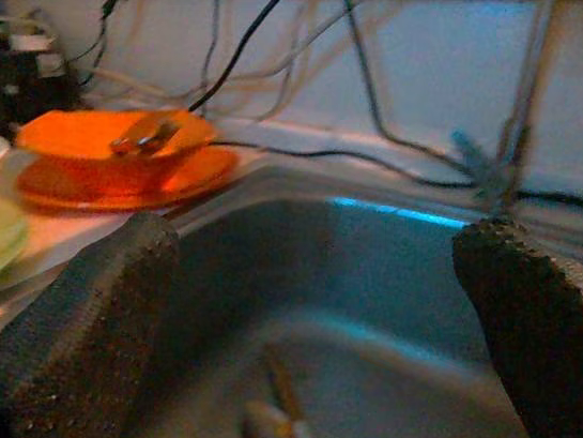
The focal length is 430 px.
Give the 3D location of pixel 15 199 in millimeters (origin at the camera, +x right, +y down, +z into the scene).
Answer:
(-267, -19, 411)

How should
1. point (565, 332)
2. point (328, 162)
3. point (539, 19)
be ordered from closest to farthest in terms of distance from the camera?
point (565, 332)
point (539, 19)
point (328, 162)

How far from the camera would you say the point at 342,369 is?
1.570ft

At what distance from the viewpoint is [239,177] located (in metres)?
0.497

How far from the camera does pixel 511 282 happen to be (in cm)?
8.1

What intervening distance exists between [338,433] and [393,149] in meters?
0.310

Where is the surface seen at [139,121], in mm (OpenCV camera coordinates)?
(-184, -118, 514)

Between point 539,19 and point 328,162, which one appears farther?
point 328,162

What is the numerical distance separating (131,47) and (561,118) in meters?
0.585

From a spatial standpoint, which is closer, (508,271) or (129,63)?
(508,271)

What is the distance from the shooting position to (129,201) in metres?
0.407

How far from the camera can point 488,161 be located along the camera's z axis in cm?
40.3

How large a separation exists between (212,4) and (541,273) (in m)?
0.566

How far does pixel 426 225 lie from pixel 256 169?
21.0 centimetres

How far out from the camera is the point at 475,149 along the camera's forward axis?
40.4cm

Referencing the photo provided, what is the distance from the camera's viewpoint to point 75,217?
38.9 cm

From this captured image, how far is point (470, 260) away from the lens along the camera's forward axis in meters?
0.094

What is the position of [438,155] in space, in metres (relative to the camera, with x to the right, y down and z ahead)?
(0.162, -0.070, 0.471)

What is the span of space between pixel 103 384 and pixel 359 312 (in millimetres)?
450

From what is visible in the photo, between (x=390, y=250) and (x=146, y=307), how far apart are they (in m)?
0.401

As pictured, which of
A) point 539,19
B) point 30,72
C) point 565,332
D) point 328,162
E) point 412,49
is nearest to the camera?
point 565,332

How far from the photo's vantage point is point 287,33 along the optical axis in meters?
0.504

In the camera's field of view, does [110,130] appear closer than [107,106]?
Yes
